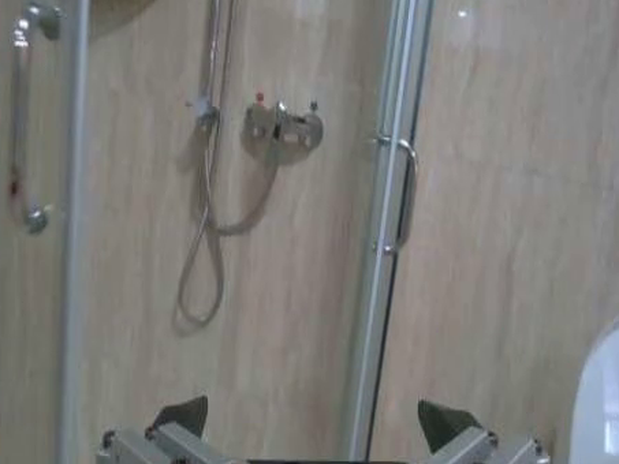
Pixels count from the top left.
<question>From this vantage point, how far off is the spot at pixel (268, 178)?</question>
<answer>Measured from the camera, the spot at pixel (268, 178) is 116.0 cm away.</answer>
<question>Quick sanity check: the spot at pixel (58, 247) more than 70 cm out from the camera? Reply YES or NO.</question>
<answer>NO</answer>
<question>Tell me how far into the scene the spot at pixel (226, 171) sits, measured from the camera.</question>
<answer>The distance between the camera and the spot at pixel (226, 171) comes out to 115.8 cm.</answer>
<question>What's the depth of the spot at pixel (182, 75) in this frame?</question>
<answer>From the viewpoint of this photo, the spot at pixel (182, 75) is 115.3 cm away.</answer>
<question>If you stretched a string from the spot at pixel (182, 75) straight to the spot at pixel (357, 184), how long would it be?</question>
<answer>Between the spot at pixel (182, 75) and the spot at pixel (357, 184), the distance is 49.8 cm.</answer>
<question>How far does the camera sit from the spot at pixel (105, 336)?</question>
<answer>The camera sees the spot at pixel (105, 336) at a depth of 115.9 cm.</answer>
